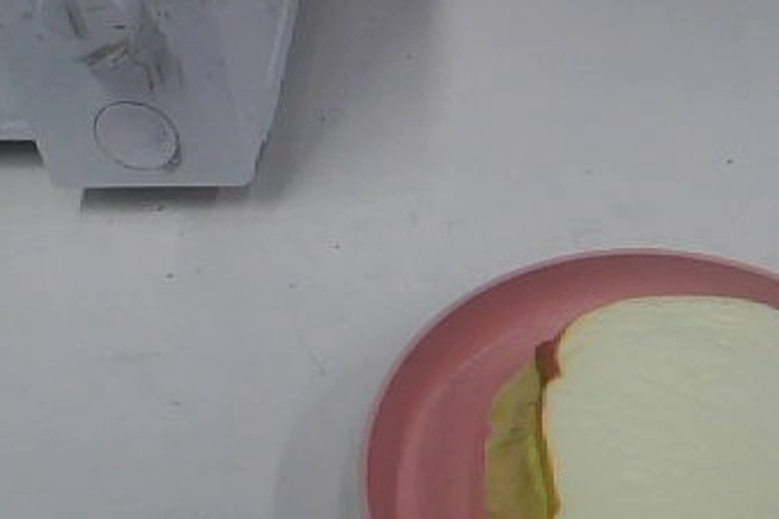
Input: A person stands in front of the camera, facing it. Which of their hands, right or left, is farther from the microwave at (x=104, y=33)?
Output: Left
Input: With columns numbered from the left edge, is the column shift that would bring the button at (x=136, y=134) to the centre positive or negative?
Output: Positive
